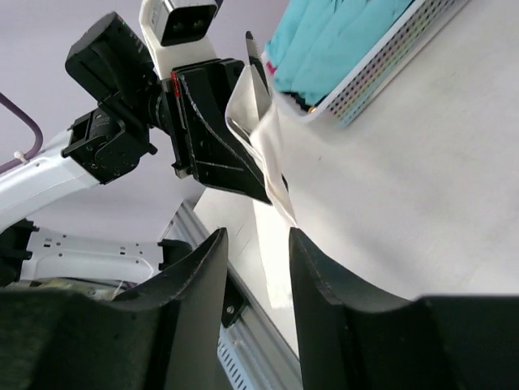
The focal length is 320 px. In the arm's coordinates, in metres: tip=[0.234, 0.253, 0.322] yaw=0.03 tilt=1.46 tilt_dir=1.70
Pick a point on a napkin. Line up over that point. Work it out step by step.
Napkin: at (270, 146)
Going straight down, the gripper lands at: (456, 317)
Error right in the picture ≈ -0.024 m
Error up in the picture ≈ 0.088 m
Picture right, in the arm's axes = (cos(yaw), sin(yaw)) = (cos(0.03), sin(0.03)) = (1.000, 0.030)
Picture up, in the arm's axes = (-sin(yaw), cos(yaw)) = (-0.030, 1.000)
Move = error right · picture right + error up · picture up = -0.024 · (1.000, 0.030) + 0.088 · (-0.030, 1.000) = (-0.027, 0.087) m
Goal = tip + move = (0.234, 0.253) + (-0.027, 0.087) = (0.207, 0.340) m
Length of the move = √((-0.027)² + 0.087²) = 0.091 m
Lined up before moving (within 0.02 m)? 0.091 ≥ 0.02, so no
